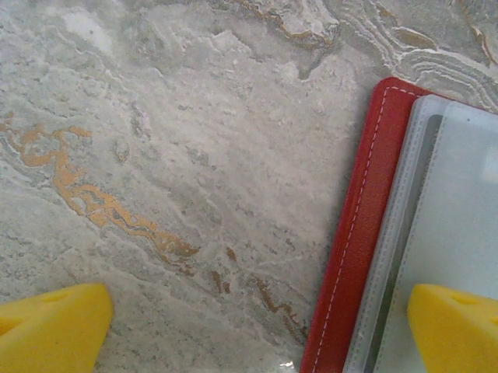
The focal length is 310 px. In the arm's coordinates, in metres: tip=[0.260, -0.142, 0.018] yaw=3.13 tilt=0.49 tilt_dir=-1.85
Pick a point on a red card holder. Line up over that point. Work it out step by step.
Red card holder: at (393, 97)
Where the gripper would land: (254, 294)
Gap right in the picture ≈ 0.044 m
Gap up in the picture ≈ 0.064 m
Picture right, in the arm's axes = (cos(yaw), sin(yaw)) = (cos(3.13), sin(3.13)) = (-1.000, 0.012)
Picture up, in the arm's axes = (-sin(yaw), cos(yaw)) = (-0.012, -1.000)
Move = gap right × picture right + gap up × picture up = 0.044 × (-1.000, 0.012) + 0.064 × (-0.012, -1.000) = (-0.045, -0.063) m
Target = tip + move = (0.260, -0.142) + (-0.045, -0.063) = (0.215, -0.205) m
Length of the move = √((-0.045)² + (-0.063)²) = 0.077 m
Lined up to begin with (within 0.02 m)? 0.077 ≥ 0.02, so no
